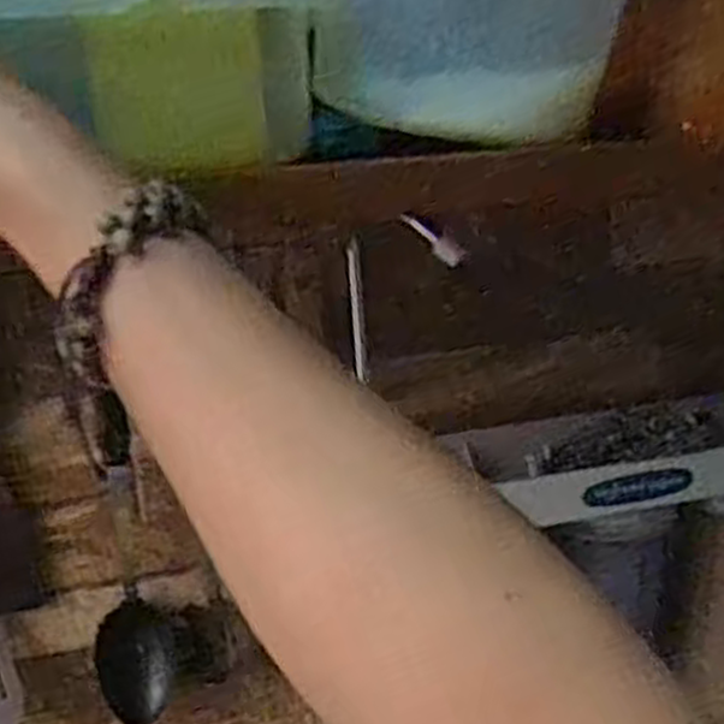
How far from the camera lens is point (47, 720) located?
0.676m

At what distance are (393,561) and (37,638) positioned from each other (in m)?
0.547

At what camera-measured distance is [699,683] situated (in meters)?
0.727

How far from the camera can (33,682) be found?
0.668 metres

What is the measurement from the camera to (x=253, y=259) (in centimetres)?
66.7

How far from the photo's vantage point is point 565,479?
2.228 feet

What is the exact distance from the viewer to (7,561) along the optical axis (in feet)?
2.129

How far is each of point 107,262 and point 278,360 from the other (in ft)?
0.158

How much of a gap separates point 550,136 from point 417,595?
0.919 feet

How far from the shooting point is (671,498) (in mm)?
683

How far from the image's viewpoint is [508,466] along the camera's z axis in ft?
2.320

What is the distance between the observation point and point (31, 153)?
23.1cm

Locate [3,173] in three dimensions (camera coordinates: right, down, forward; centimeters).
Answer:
(-8.7, -4.4, 23.1)

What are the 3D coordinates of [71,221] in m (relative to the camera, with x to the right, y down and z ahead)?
(-0.069, -0.032, 0.228)

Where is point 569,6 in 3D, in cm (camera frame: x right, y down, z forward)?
(8.3, -14.2, 41.5)
